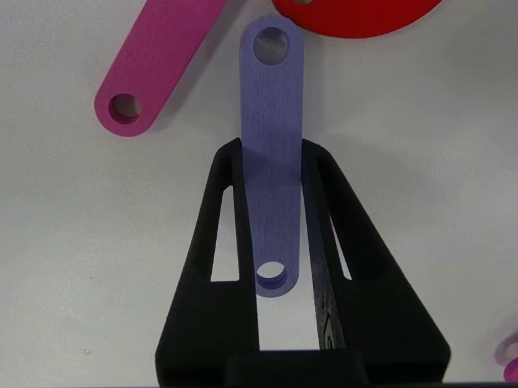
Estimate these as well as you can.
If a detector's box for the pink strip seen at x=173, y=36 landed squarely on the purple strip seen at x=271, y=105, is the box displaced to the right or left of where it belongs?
right
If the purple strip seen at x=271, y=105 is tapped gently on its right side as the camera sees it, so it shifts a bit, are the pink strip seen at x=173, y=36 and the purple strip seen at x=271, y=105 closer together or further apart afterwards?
closer together
